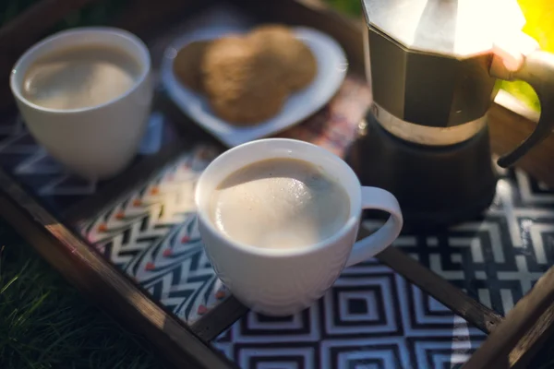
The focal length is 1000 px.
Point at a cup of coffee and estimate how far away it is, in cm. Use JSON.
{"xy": [285, 221], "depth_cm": 50.9}
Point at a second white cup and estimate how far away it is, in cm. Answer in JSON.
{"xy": [90, 125], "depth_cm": 59.3}
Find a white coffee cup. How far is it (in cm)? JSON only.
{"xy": [300, 264], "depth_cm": 49.1}
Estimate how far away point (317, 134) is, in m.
0.668
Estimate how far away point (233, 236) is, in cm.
50.4
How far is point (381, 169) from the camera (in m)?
0.587
